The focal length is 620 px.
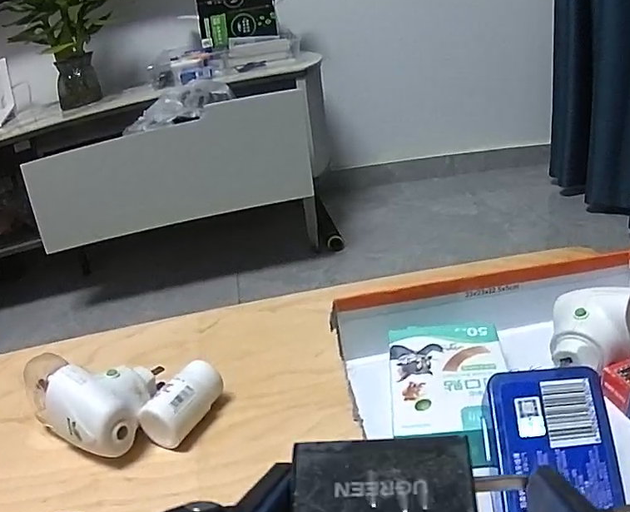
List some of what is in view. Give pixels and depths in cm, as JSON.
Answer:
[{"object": "small bottle", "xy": [181, 402], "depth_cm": 36.9}, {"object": "black charger", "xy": [380, 510], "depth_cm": 13.1}, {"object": "wooden table", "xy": [218, 435], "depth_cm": 37.7}, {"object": "TV cabinet", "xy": [168, 169], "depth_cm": 123.2}]

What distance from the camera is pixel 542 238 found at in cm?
141.6

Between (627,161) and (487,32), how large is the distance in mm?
539

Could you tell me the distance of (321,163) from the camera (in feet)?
4.668

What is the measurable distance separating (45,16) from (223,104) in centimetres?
52.5

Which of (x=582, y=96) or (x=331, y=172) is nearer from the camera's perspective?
(x=582, y=96)

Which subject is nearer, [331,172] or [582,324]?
[582,324]

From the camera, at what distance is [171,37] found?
5.082 ft

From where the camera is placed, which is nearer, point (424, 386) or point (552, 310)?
point (424, 386)

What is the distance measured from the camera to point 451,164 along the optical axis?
1.794 metres

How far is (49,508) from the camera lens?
0.337 m

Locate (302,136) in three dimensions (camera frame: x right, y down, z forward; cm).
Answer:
(-2.9, -24.0, 124.5)

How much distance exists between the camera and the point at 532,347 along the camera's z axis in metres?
0.404

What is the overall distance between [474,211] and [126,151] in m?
0.887

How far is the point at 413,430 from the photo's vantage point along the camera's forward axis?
309 mm

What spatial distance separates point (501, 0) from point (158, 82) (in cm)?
93.6

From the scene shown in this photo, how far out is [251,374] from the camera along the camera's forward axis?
0.433 metres

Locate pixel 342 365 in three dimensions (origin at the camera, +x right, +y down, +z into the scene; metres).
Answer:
(0.018, 0.075, 0.422)
